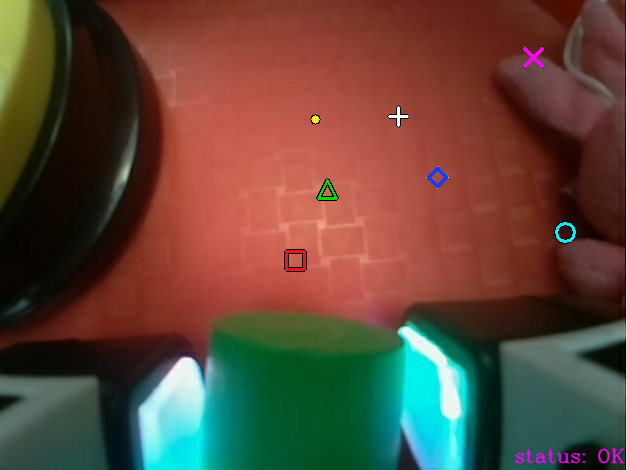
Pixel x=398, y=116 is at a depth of 0.076 metres.
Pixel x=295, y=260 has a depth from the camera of 0.071 metres.
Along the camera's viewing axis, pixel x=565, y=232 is 0.071 metres out.
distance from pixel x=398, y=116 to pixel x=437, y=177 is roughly 0.017 metres
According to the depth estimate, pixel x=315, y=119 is 0.076 metres from the camera.
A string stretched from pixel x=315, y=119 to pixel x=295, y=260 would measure 0.033 metres.
